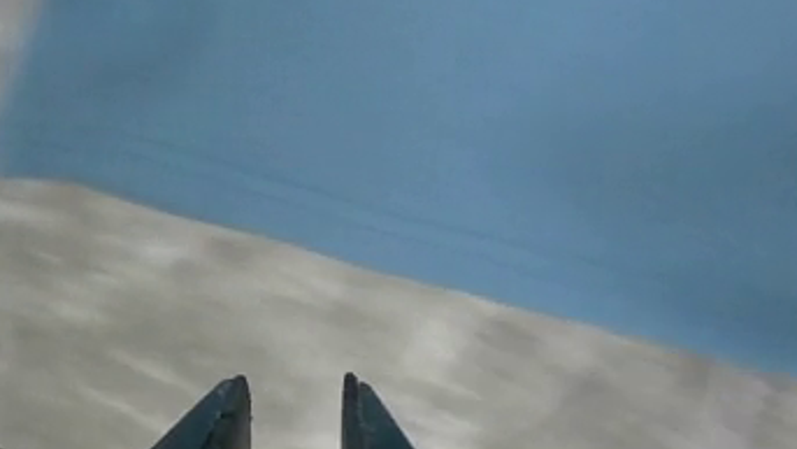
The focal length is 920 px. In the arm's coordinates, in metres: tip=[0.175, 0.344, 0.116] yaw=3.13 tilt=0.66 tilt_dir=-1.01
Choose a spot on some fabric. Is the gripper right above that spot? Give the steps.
Fabric: at (649, 40)
Spot straight below the gripper: (464, 244)
Gap right in the picture ≈ 0.041 m
Gap up in the picture ≈ 0.052 m
Picture right, in the arm's axes = (cos(yaw), sin(yaw)) = (cos(3.13), sin(3.13)) = (-1.000, 0.012)
Picture up, in the arm's axes = (-sin(yaw), cos(yaw)) = (-0.012, -1.000)
Move = gap right · picture right + gap up · picture up = 0.041 · (-1.000, 0.012) + 0.052 · (-0.012, -1.000) = (-0.042, -0.052) m
New position = tip + move = (0.175, 0.344) + (-0.042, -0.052) = (0.133, 0.292) m
Length of the move = √((-0.042)² + (-0.052)²) = 0.067 m
Lined up (within 0.02 m)? 0.067 ≥ 0.02, so no
